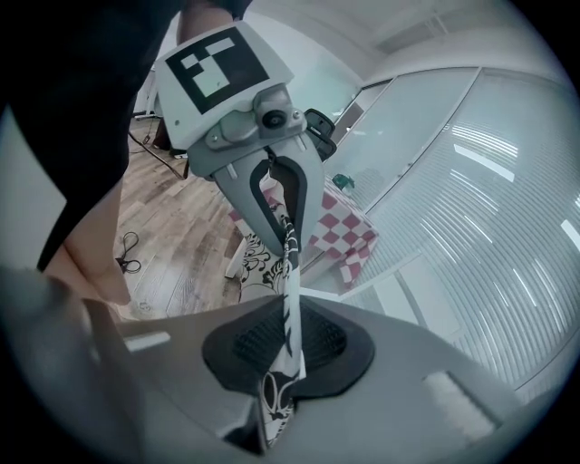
[INFO] depth order the surface at (365, 248) vs the surface at (256, 154) - farther: The surface at (365, 248)
[INFO] the surface at (288, 178) depth: 14.2 centimeters
[INFO] the surface at (246, 169) distance to camera: 11.2 centimeters
[INFO] closer to viewer the surface at (342, 255) vs the surface at (222, 176): The surface at (222, 176)
[INFO] sensor-to-surface at (285, 231) distance: 13.6 centimeters
